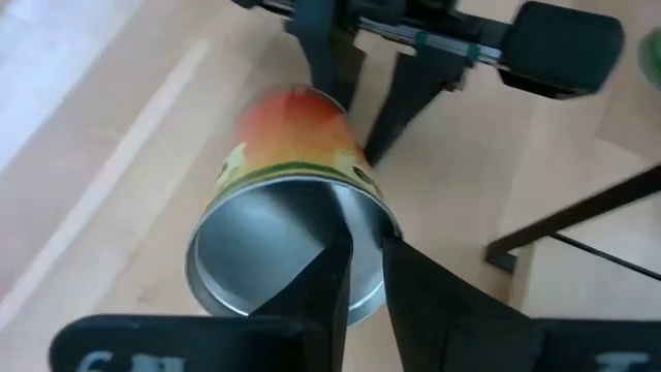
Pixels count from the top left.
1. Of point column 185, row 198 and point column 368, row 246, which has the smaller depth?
point column 368, row 246
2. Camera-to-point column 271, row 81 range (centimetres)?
approx. 22.6 cm
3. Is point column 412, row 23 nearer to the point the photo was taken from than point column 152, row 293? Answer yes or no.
yes
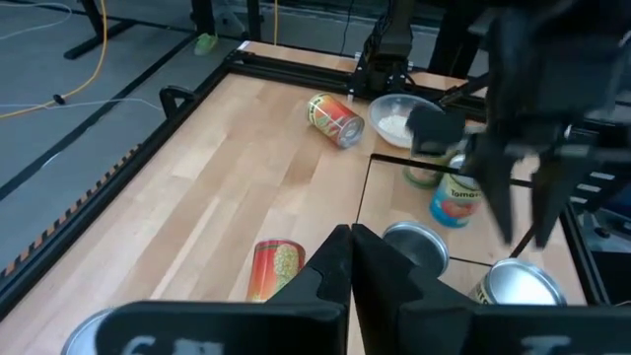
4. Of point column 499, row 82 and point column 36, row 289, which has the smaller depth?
point column 499, row 82
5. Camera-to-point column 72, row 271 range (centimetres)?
approx. 41.6 cm
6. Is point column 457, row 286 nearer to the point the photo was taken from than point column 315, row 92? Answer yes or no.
yes
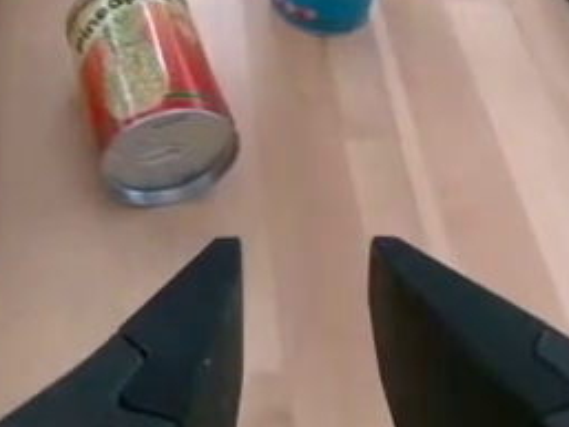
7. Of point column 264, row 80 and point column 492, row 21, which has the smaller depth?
point column 264, row 80
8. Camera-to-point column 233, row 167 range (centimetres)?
approx. 37.7 cm
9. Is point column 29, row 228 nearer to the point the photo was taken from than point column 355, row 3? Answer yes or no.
yes
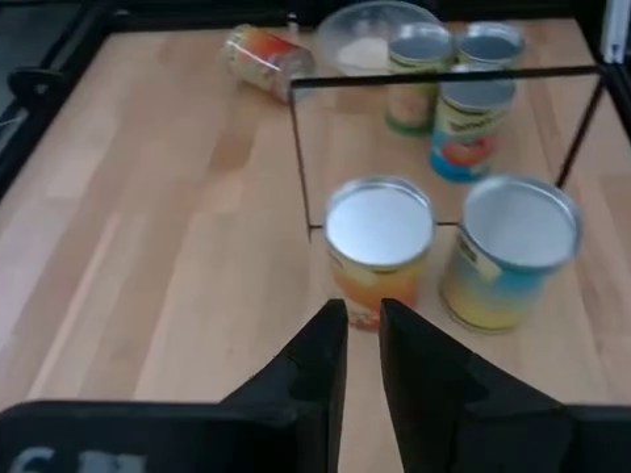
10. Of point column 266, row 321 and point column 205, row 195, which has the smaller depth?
point column 266, row 321
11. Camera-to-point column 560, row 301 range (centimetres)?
approx. 36.5 cm
